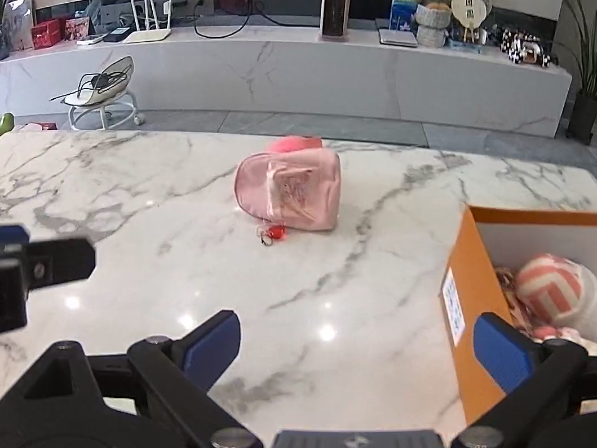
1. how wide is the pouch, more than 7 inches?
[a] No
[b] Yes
a
